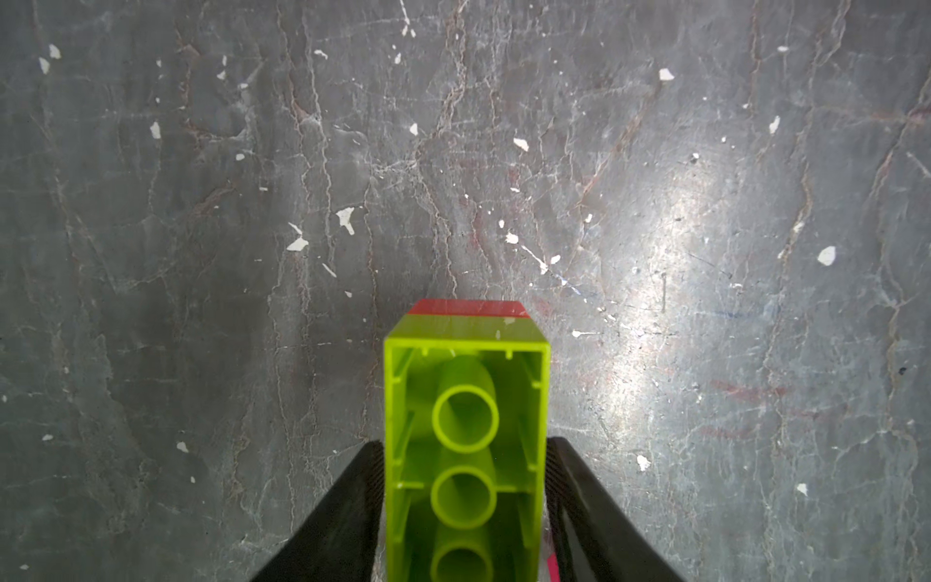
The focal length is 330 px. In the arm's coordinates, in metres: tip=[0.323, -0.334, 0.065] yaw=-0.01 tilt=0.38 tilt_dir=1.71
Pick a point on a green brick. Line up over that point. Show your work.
Green brick: pixel (483, 459)
Spot straight below the gripper: (465, 462)
Offset right in the picture: about 0.005 m
Offset up in the picture: about 0.014 m
Picture right, in the arm's axes = (cos(yaw), sin(yaw)) = (cos(-0.01), sin(-0.01)) = (1.000, -0.010)
Picture up, in the arm's axes = (-sin(yaw), cos(yaw)) = (0.010, 1.000)
Move = offset right * picture right + offset up * picture up = 0.005 * (1.000, -0.010) + 0.014 * (0.010, 1.000) = (0.005, 0.014) m
Target = tip + move = (0.323, -0.334) + (0.005, 0.014) = (0.328, -0.320) m
Length of the move = sqrt(0.005^2 + 0.014^2) = 0.015 m
Lined up before the move (within 0.02 m)? 0.015 < 0.02, so yes
